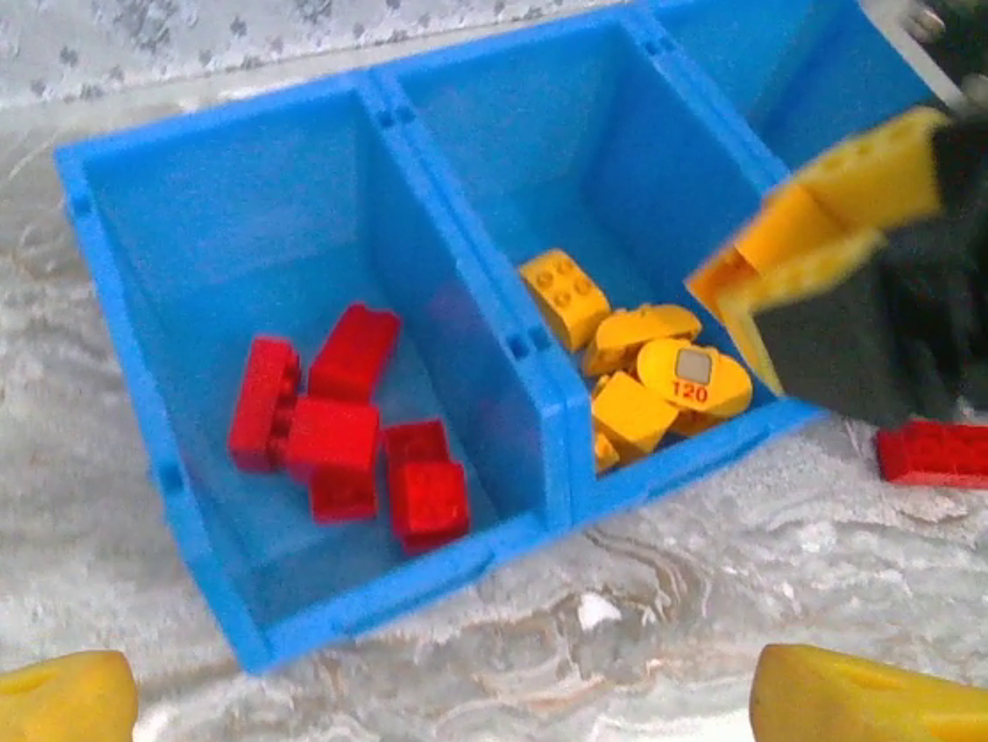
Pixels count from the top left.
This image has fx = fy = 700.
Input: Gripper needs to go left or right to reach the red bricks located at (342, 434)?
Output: left
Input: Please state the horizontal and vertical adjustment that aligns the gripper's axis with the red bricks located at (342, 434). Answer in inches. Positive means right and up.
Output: (-1.7, -2.7)
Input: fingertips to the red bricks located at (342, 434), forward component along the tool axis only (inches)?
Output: 8.5
